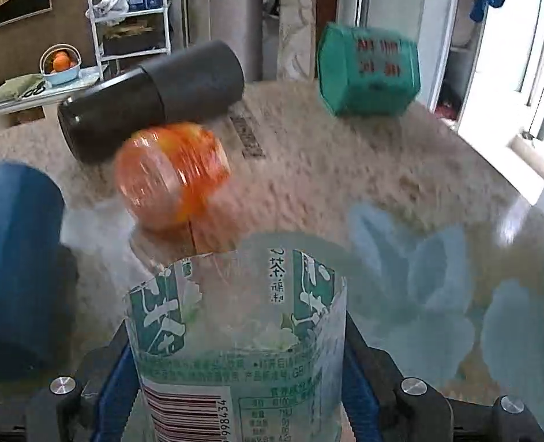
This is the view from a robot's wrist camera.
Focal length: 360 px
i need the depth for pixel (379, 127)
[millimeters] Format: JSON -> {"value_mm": 374}
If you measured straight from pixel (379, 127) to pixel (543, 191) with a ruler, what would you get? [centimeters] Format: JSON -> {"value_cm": 45.7}
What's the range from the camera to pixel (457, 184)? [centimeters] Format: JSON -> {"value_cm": 30.4}
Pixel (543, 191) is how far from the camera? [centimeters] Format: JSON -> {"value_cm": 54.9}
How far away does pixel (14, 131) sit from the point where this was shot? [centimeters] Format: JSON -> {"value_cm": 35.7}
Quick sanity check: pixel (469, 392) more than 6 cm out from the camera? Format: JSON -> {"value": true}
